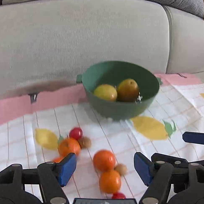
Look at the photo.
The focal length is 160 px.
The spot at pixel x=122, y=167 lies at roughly 11.1 in from the camera.
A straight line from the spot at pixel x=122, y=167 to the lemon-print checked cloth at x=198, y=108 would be 13.2 in long.
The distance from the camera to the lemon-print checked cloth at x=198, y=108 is 17.3 in.
